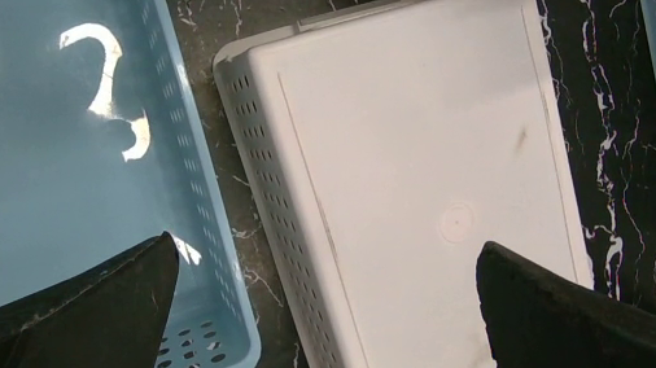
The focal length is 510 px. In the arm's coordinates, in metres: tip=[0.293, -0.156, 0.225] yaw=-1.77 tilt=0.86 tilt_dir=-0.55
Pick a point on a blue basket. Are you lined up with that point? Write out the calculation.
Blue basket: at (42, 128)
Spot straight below the gripper: (215, 188)
Error right in the picture: about -0.103 m
Error up in the picture: about 0.039 m
Picture right, in the arm's axes = (cos(yaw), sin(yaw)) = (cos(-1.77), sin(-1.77)) = (-0.198, -0.980)
Picture up, in the arm's axes = (-sin(yaw), cos(yaw)) = (0.980, -0.198)
Move = error right * picture right + error up * picture up = -0.103 * (-0.198, -0.980) + 0.039 * (0.980, -0.198) = (0.059, 0.093) m
Target = tip + move = (0.293, -0.156) + (0.059, 0.093) = (0.352, -0.063) m
Length of the move = sqrt(0.059^2 + 0.093^2) = 0.110 m
Lined up (within 0.02 m)? 0.110 >= 0.02, so no
